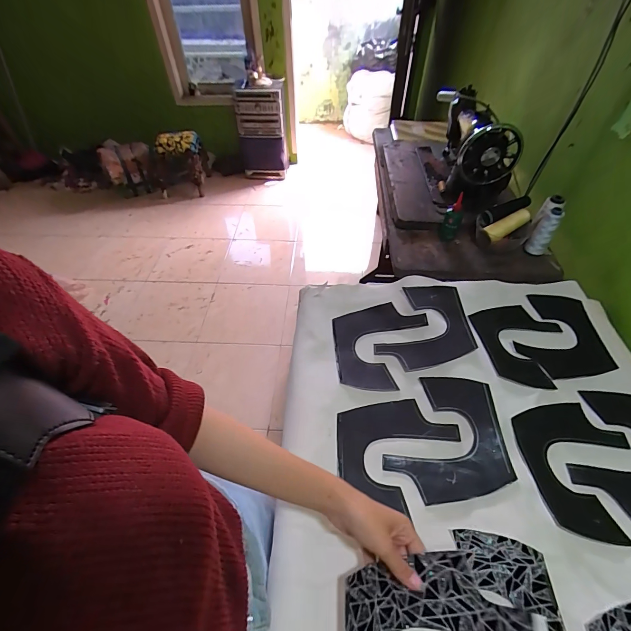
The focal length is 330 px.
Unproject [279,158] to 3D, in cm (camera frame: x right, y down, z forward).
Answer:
(-25.3, -110.2, 232.6)

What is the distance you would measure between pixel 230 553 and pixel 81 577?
13.3 centimetres

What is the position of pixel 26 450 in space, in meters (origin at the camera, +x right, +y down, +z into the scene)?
(-0.129, 0.060, 0.147)

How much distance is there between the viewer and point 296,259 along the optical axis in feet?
6.230

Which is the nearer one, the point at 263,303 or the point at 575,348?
the point at 575,348

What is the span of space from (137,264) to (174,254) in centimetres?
20.4

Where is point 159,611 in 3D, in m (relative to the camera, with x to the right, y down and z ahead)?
(-0.074, 0.141, 0.158)

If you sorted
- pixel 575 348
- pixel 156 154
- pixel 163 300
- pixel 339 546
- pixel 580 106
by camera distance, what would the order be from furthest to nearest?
1. pixel 156 154
2. pixel 163 300
3. pixel 580 106
4. pixel 575 348
5. pixel 339 546

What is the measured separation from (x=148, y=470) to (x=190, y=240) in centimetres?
202.3

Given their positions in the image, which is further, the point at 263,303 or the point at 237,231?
the point at 237,231

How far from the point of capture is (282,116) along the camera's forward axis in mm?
2312

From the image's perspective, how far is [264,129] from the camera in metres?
2.267

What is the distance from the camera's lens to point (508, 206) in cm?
79.0

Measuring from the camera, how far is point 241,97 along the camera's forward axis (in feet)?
7.221

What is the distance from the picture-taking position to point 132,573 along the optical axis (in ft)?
0.499

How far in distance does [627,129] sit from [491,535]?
0.779 m

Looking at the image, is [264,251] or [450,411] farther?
[264,251]

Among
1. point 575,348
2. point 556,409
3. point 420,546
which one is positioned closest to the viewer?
point 420,546

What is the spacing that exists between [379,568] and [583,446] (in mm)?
356

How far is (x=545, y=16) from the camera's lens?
0.799m

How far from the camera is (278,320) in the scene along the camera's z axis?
1698 mm

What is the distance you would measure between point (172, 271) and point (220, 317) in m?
0.423

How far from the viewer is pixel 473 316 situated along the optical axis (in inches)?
25.23
